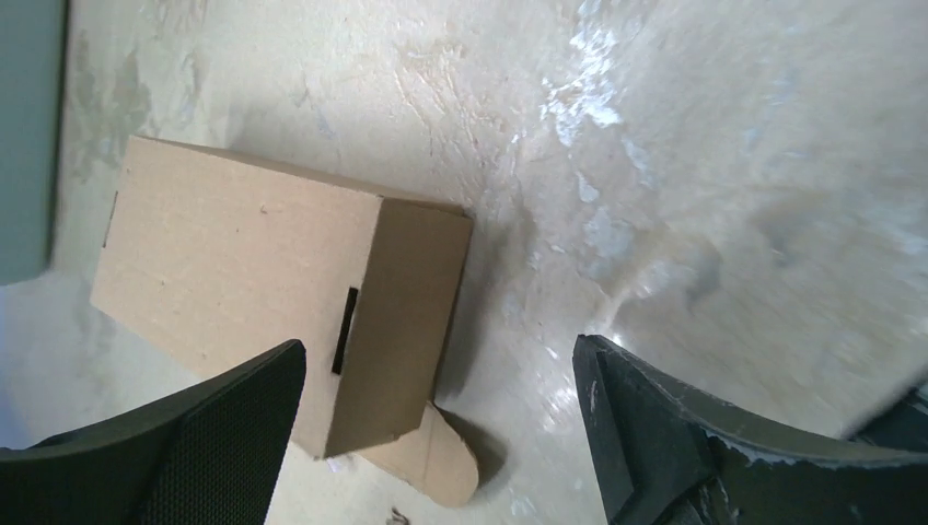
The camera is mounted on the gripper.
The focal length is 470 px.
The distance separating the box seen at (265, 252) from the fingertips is 80 mm.
